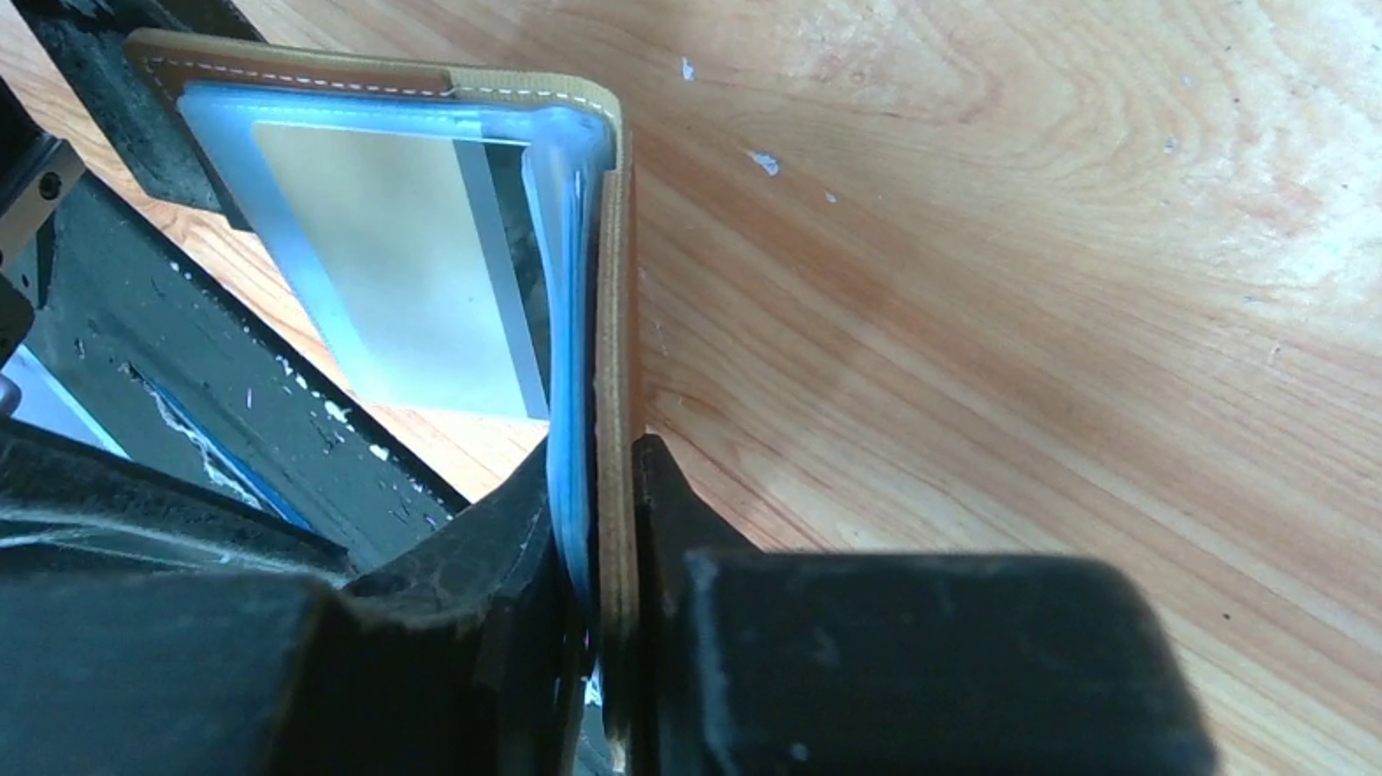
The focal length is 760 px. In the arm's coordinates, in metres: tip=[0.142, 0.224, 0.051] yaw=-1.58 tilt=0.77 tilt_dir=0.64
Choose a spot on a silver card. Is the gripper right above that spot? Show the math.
Silver card: at (401, 276)
Going straight down, the gripper lands at: (696, 384)
Error right in the picture ≈ -0.035 m
Error up in the picture ≈ 0.033 m
Picture right, in the arm's axes = (cos(yaw), sin(yaw)) = (cos(-1.58), sin(-1.58)) = (-0.009, -1.000)
Picture up, in the arm's axes = (-sin(yaw), cos(yaw)) = (1.000, -0.009)
Move = error right * picture right + error up * picture up = -0.035 * (-0.009, -1.000) + 0.033 * (1.000, -0.009) = (0.033, 0.035) m
Goal = tip + move = (0.142, 0.224) + (0.033, 0.035) = (0.175, 0.259) m
Length of the move = sqrt(0.033^2 + 0.035^2) = 0.048 m
Lined up (within 0.02 m)? 0.048 >= 0.02, so no
